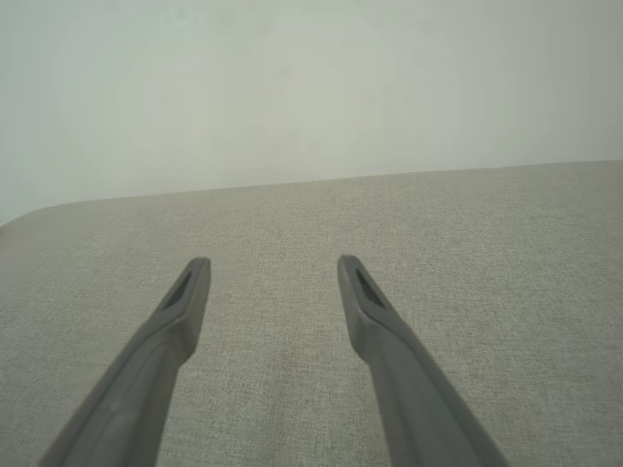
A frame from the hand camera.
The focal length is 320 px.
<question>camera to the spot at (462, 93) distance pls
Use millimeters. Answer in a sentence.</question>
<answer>It's 524 millimeters away.</answer>
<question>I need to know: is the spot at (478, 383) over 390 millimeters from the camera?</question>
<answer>no</answer>
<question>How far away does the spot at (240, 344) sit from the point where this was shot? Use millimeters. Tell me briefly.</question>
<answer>Somewhere near 211 millimeters.</answer>
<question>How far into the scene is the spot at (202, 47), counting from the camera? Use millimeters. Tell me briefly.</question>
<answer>Maybe 541 millimeters.</answer>
